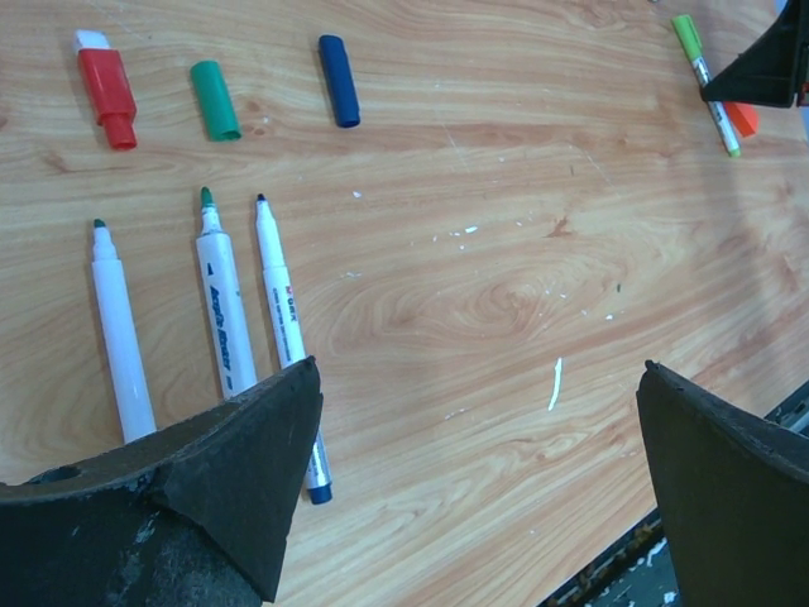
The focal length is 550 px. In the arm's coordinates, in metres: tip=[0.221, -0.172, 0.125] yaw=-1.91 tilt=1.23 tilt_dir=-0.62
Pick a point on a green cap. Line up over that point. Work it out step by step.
Green cap: pixel (209, 82)
Going straight down, the gripper lands at: (314, 397)
Gap right in the image ≈ -0.060 m
Gap up in the image ≈ 0.122 m
Image right, in the arm's axes = (cos(yaw), sin(yaw)) = (cos(-1.91), sin(-1.91)) = (-0.333, -0.943)
Image up, in the arm's axes = (-sin(yaw), cos(yaw)) = (0.943, -0.333)
Move = gap right * image right + gap up * image up = -0.060 * (-0.333, -0.943) + 0.122 * (0.943, -0.333) = (0.135, 0.016) m
Target = tip + move = (0.221, -0.172) + (0.135, 0.016) = (0.356, -0.156) m
Distance to move = sqrt(0.135^2 + 0.016^2) = 0.136 m
Lined up before the move (within 0.02 m)? 0.136 >= 0.02, so no
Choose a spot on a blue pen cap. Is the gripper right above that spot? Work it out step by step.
Blue pen cap: pixel (331, 47)
Going straight down, the gripper lands at: (314, 397)
Gap right in the image ≈ -0.012 m, ignoring height (the point only appears right of the landing spot because of the viewpoint)
Gap up in the image ≈ 0.162 m
Image right, in the arm's axes = (cos(yaw), sin(yaw)) = (cos(-1.91), sin(-1.91)) = (-0.333, -0.943)
Image up, in the arm's axes = (-sin(yaw), cos(yaw)) = (0.943, -0.333)
Move = gap right * image right + gap up * image up = -0.012 * (-0.333, -0.943) + 0.162 * (0.943, -0.333) = (0.157, -0.043) m
Target = tip + move = (0.221, -0.172) + (0.157, -0.043) = (0.378, -0.215) m
Distance to move = sqrt(0.157^2 + (-0.043)^2) = 0.163 m
Lined up (within 0.02 m)? 0.163 >= 0.02, so no
